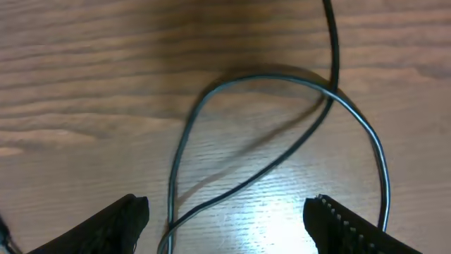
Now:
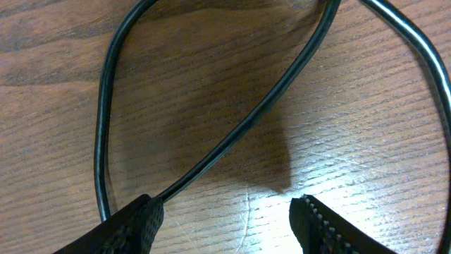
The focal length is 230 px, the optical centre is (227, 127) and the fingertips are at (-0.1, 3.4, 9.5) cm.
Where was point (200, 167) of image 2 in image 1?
[240, 185]
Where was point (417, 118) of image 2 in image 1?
[366, 170]
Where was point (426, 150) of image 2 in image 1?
[369, 189]
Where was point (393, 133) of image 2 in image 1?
[352, 176]
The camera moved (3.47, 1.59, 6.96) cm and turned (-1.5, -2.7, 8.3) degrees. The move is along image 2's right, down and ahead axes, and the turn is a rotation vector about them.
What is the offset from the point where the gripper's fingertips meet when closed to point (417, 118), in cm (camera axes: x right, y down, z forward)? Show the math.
Match in image 1: (366, 170)
Lens distortion: small
Corrected for the turn = (366, 170) rotated by (1.5, 2.7, -8.3) degrees = (385, 143)
Disparity in x = 385 - 417 = -32 px
Pixels from centre = 385 - 227 = 158 px
Depth = (focal length * move right - pixels from centre * move ahead) / disparity = (230 * 3.47 - 158 * 6.96) / (-32) = (798.1 - 1099.68) / (-32) = -301.58 / (-32) = 9.4 cm
Right of the camera = (x - centre x) * depth / focal length = (417 - 227) * 9.4 / 230 = 7.8 cm
Down from the camera = (y - centre y) * depth / focal length = (118 - 127) * 9.4 / 230 = -0.4 cm
Offset = (right, down, depth) - fingertips = (7.8, -0.4, 9.4) - (-0.1, 3.4, 9.5) = (7.9, -3.8, -0.1) cm
Between the fingers? no
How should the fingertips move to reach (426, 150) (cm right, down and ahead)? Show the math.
Match in image 1: (369, 189)
Lens distortion: small
Corrected for the turn = (369, 189) rotated by (1.5, 2.7, -8.3) degrees = (391, 162)
Disparity in x = 391 - 426 = -35 px
Pixels from centre = 391 - 227 = 164 px
Depth = (focal length * move right - pixels from centre * move ahead) / disparity = (230 * 3.47 - 164 * 6.96) / (-35) = (798.1 - 1141.44) / (-35) = -343.34 / (-35) = 9.8 cm
Right of the camera = (x - centre x) * depth / focal length = (426 - 227) * 9.8 / 230 = 8.5 cm
Down from the camera = (y - centre y) * depth / focal length = (150 - 127) * 9.8 / 230 = 1.0 cm
Offset = (right, down, depth) - fingertips = (8.5, 1.0, 9.8) - (-0.1, 3.4, 9.5) = (8.6, -2.4, 0.3) cm
Between the fingers? no
